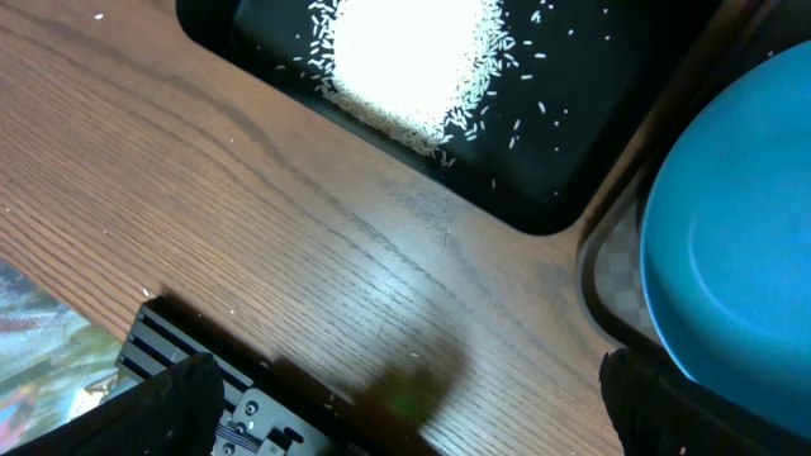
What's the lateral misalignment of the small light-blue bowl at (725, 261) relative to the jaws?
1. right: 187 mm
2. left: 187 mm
1
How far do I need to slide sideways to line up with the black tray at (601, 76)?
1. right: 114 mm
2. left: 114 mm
1
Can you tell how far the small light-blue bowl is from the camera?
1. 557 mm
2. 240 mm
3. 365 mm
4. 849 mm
2
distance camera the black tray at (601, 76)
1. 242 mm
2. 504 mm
1
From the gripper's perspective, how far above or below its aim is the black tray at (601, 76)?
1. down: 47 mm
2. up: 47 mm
2
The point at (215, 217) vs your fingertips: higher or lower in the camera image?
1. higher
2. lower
1
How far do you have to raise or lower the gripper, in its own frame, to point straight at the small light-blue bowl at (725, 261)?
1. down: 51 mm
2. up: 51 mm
1
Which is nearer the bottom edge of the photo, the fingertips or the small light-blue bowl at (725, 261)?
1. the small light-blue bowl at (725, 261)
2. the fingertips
2
